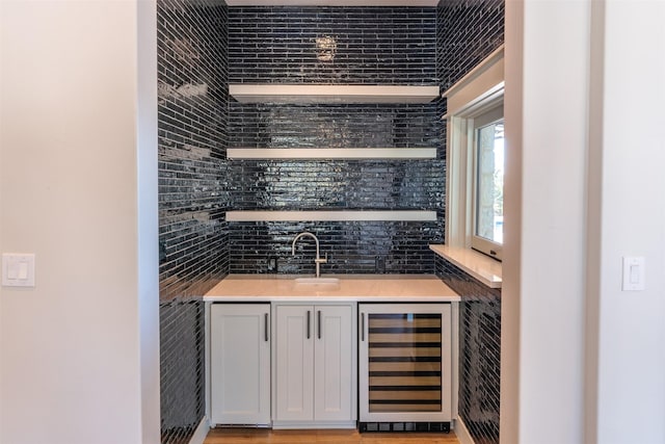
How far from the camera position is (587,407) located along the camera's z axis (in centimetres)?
152

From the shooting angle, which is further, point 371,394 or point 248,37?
point 248,37

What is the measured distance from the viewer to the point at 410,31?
3170 mm

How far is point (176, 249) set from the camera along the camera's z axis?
2.15 meters

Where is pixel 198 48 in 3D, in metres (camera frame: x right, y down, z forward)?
(-0.73, -0.95, 2.48)

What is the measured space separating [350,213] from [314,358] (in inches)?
39.1

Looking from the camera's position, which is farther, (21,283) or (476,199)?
(476,199)

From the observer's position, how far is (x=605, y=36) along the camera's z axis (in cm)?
142

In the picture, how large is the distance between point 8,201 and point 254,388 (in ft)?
5.54

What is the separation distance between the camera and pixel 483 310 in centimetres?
220

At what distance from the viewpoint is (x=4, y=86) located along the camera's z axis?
4.87 feet

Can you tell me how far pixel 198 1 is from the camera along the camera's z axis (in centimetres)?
247

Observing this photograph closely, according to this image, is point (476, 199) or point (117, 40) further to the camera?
point (476, 199)

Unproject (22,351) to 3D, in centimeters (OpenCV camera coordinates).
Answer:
(-104, 44, 153)

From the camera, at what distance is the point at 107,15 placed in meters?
1.45

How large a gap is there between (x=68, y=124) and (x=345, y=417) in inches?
83.5

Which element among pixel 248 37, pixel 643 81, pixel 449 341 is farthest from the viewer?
pixel 248 37

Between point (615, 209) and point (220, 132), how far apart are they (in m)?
2.34

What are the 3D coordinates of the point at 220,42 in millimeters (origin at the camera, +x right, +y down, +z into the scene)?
(-722, -1161, 2938)

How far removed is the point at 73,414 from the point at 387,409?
172 centimetres

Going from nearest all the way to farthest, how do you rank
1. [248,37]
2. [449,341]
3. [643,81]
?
[643,81]
[449,341]
[248,37]

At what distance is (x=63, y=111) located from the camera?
4.83ft

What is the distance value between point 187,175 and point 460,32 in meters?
1.71
